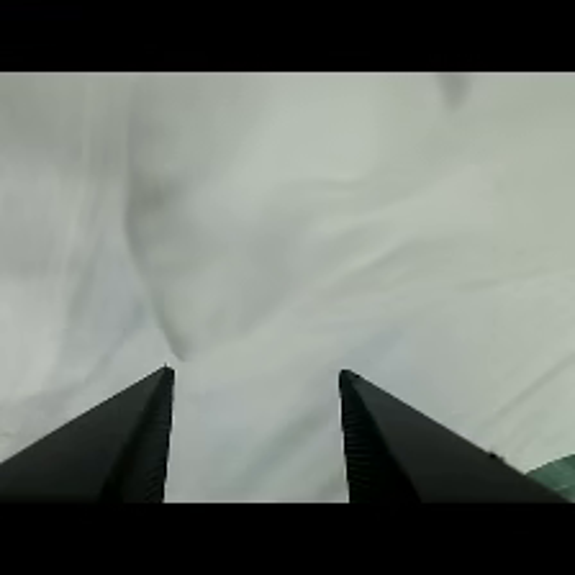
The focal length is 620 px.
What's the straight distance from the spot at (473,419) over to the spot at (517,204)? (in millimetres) Approximately 170 mm.
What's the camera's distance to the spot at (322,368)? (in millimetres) The camera is 279 mm from the spot at (322,368).
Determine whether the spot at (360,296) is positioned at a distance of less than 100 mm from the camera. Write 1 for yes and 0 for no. 0
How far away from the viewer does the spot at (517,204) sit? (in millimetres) Approximately 270 mm.
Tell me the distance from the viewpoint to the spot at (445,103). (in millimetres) It's 215 mm away.
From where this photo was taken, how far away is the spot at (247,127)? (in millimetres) 184 mm or so.
